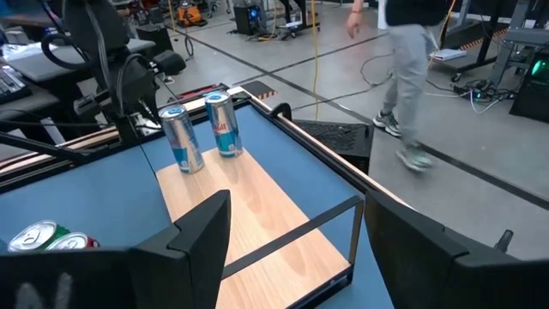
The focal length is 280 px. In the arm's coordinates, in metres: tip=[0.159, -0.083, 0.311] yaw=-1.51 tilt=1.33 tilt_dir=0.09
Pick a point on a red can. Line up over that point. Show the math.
Red can: at (75, 240)
Where the gripper would land: below the picture
Error right in the picture ≈ -0.305 m
Error up in the picture ≈ 0.157 m
Picture right, in the arm's axes = (cos(yaw), sin(yaw)) = (cos(-1.51), sin(-1.51)) = (0.061, -0.998)
Picture up, in the arm's axes = (-sin(yaw), cos(yaw)) = (0.998, 0.061)
Move = error right * picture right + error up * picture up = -0.305 * (0.061, -0.998) + 0.157 * (0.998, 0.061) = (0.138, 0.314) m
Goal = tip + move = (0.159, -0.083) + (0.138, 0.314) = (0.297, 0.231) m
Distance to move = sqrt(0.138^2 + 0.314^2) = 0.343 m
Lined up to begin with (within 0.02 m)? 0.343 >= 0.02, so no
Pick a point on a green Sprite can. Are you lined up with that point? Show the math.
Green Sprite can: at (39, 235)
Where the gripper would land: below the picture
Error right in the picture ≈ -0.362 m
Error up in the picture ≈ 0.168 m
Picture right, in the arm's axes = (cos(yaw), sin(yaw)) = (cos(-1.51), sin(-1.51)) = (0.061, -0.998)
Picture up, in the arm's axes = (-sin(yaw), cos(yaw)) = (0.998, 0.061)
Move = error right * picture right + error up * picture up = -0.362 * (0.061, -0.998) + 0.168 * (0.998, 0.061) = (0.146, 0.372) m
Goal = tip + move = (0.159, -0.083) + (0.146, 0.372) = (0.305, 0.289) m
Distance to move = sqrt(0.146^2 + 0.372^2) = 0.400 m
Lined up (within 0.02 m)? 0.400 >= 0.02, so no
